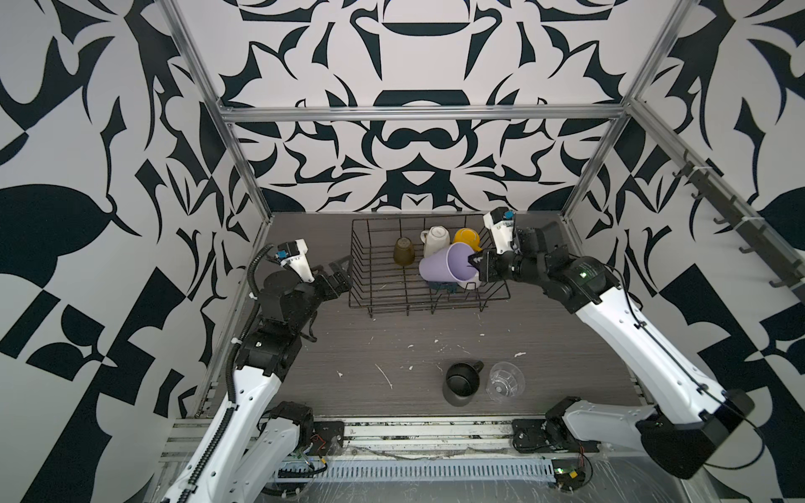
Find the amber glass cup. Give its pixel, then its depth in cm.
(404, 252), 101.9 cm
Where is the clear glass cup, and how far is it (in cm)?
(506, 382), 83.2 cm
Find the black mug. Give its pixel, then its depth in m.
(462, 380), 0.833 m
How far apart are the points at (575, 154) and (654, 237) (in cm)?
38.1
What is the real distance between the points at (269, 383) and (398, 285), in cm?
56.7
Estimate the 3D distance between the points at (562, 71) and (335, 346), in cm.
99.3
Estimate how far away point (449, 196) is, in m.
1.226
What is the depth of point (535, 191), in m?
1.209
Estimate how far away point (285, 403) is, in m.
0.686
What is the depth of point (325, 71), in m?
0.876
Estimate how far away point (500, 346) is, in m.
0.896
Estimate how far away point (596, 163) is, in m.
1.078
